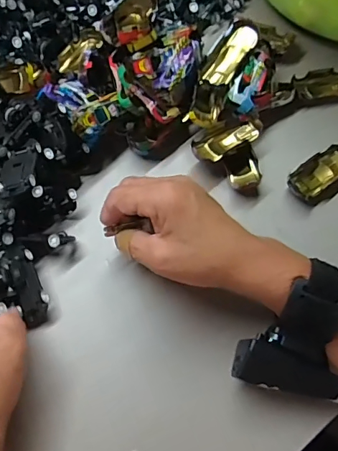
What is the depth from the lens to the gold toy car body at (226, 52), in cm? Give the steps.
Opposite edges: (250, 25), (208, 83)
Physical span across the line of sight ~ 6.6 cm
Span in pixels = sqrt((250 - 208)**2 + (83 - 25)**2) = 72 px
Focal length ~ 450 px
Depth = focal length * physical span / span in pixels = 450 * 6.6 / 72 = 41.2 cm
